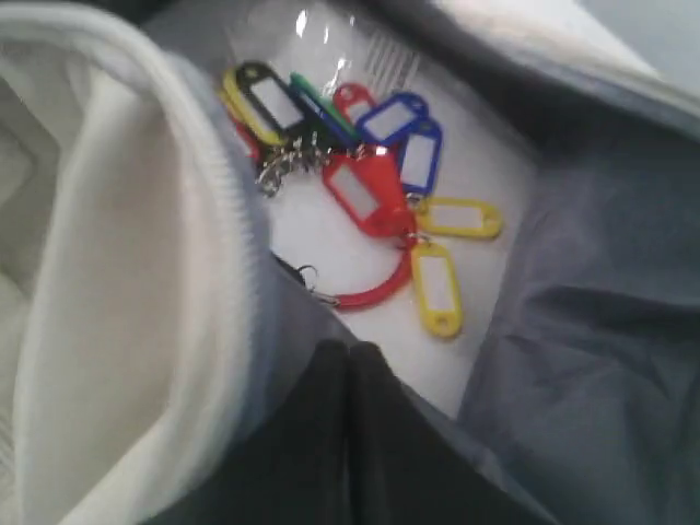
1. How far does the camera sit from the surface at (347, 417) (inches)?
3.9 in
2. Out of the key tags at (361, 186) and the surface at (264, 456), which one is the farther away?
the key tags at (361, 186)
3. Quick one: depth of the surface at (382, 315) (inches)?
9.5 in
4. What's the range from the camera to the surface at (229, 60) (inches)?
10.5 in
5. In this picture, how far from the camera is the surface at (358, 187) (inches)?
10.1 in
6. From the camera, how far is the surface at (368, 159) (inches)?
10.0 in
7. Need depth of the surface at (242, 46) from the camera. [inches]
10.6 in
